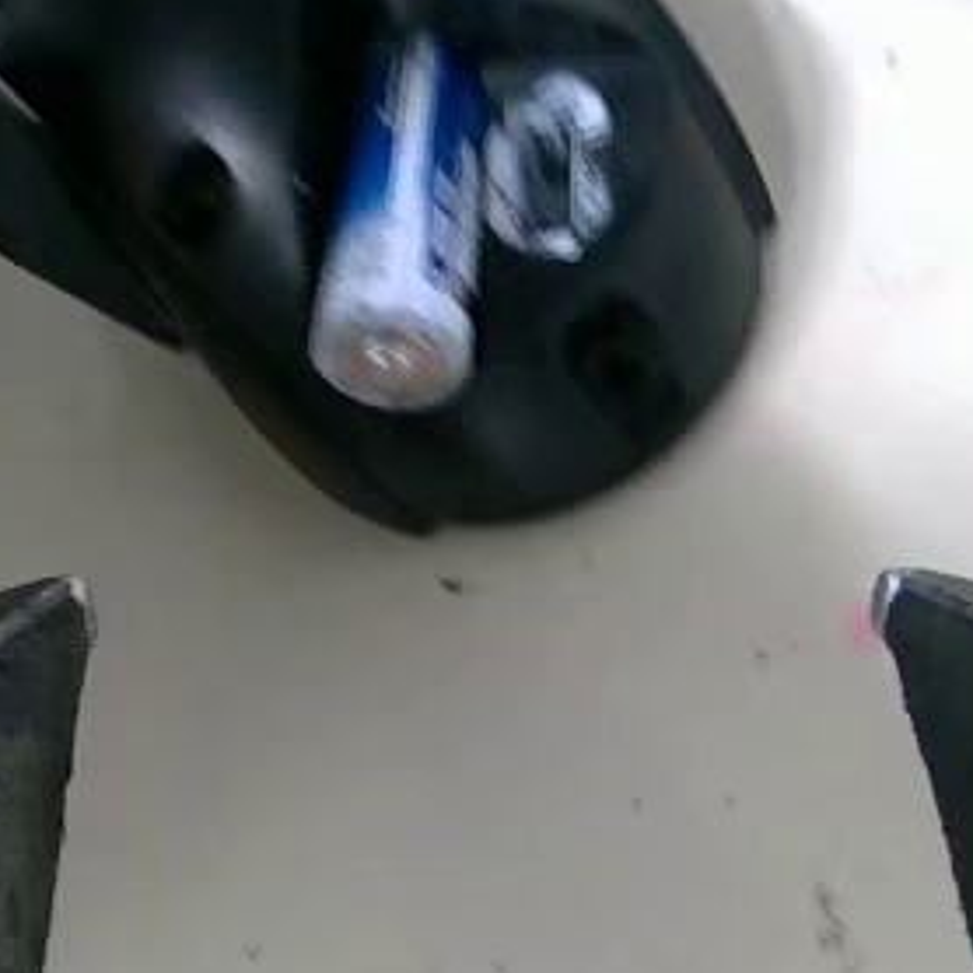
Query: What gripper opening do I need for the battery @ (397, 232)? Use a full sentence.
Result: A grasp on the battery @ (397, 232) requires a jaw opening of about 0.014 meters.
Query: Need to know how long the battery @ (397, 232) is before moving on. Use a full sentence.
Result: A ruler laid along the battery @ (397, 232) would read about 0.037 meters.
